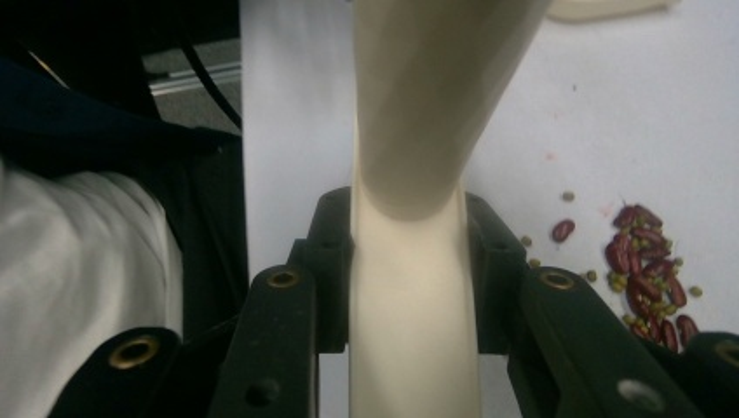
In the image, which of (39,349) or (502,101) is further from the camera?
(502,101)

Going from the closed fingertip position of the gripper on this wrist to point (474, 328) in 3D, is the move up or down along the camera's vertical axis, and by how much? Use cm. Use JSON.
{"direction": "down", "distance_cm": 1.8}

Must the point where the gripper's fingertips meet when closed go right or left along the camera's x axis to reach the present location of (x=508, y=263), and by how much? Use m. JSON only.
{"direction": "right", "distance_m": 0.020}

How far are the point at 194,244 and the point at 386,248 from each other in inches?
8.32

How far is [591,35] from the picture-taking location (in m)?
0.273

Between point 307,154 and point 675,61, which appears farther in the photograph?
point 675,61

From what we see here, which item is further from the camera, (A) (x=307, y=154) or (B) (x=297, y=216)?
(A) (x=307, y=154)

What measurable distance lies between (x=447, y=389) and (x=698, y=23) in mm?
344

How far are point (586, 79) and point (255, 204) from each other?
0.756ft

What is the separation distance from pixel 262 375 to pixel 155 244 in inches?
9.46

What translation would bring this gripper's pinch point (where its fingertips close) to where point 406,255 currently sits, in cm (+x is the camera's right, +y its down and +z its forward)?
(0.0, 0.4, -2.5)

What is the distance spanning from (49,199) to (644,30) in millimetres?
407

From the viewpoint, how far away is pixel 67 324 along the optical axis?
186 mm

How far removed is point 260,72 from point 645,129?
0.842 feet

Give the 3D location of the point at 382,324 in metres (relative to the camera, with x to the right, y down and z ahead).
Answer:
(0.003, 0.024, 0.079)

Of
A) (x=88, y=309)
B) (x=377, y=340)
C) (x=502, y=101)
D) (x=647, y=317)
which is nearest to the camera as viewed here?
(x=377, y=340)

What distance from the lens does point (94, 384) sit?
52 mm

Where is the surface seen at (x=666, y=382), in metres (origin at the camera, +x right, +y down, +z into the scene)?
(0.039, 0.023, 0.049)

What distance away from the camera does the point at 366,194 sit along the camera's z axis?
0.095 metres

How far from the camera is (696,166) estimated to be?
215mm

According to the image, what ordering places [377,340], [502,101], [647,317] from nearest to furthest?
1. [377,340]
2. [647,317]
3. [502,101]

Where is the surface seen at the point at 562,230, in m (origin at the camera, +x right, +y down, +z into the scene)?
(0.102, 0.012, 0.199)

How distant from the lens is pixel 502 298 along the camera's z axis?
80mm

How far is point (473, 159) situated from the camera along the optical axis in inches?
8.89

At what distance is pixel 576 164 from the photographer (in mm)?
220

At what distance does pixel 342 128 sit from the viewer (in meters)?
0.243

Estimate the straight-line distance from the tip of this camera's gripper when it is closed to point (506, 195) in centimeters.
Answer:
12.2
